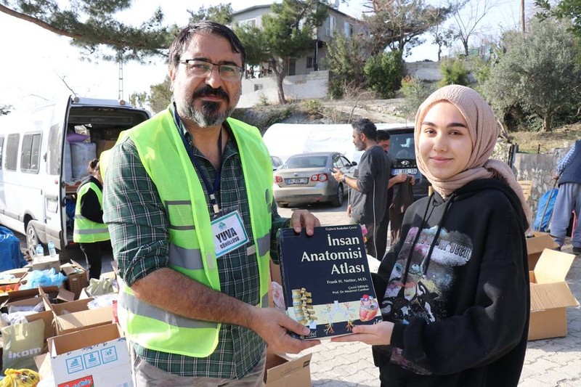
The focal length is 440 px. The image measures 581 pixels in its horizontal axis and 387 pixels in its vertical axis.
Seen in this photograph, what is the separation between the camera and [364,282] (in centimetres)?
168

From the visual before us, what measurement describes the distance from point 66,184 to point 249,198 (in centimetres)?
662

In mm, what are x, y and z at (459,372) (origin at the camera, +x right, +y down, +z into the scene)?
(594, 631, 1535)

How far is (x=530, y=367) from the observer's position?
3.72 meters

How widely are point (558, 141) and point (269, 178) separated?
19.8 metres

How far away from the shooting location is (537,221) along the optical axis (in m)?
7.54

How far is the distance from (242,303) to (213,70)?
932mm

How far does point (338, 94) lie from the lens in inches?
1389

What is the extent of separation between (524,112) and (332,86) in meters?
17.1

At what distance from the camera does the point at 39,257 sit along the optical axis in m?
5.39

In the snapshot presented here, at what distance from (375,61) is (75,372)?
3491 cm

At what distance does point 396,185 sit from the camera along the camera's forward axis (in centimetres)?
646

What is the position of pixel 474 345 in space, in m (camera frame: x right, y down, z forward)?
(0.58, 0.48, 1.38)

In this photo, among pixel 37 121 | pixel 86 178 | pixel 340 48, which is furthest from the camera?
pixel 340 48

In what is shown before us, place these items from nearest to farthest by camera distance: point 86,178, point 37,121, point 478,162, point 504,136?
point 478,162 < point 86,178 < point 37,121 < point 504,136

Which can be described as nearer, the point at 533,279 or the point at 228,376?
the point at 228,376

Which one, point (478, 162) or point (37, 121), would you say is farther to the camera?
point (37, 121)

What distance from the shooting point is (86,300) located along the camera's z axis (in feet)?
13.9

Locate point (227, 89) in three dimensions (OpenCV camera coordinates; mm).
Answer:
(-263, -435, 1830)

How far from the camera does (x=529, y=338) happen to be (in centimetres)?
418

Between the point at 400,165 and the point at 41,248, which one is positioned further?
the point at 400,165

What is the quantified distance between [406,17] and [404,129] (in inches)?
1317

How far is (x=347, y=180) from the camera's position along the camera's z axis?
18.8 ft
